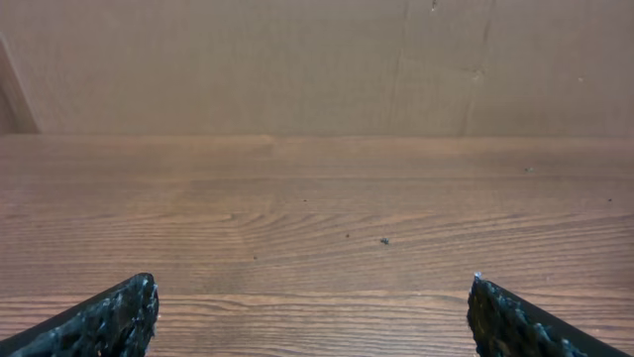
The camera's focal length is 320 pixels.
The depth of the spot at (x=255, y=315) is 27.9 cm.
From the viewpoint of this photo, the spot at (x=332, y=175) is 49.3 cm away.
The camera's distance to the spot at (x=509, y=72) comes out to 58.0 cm.
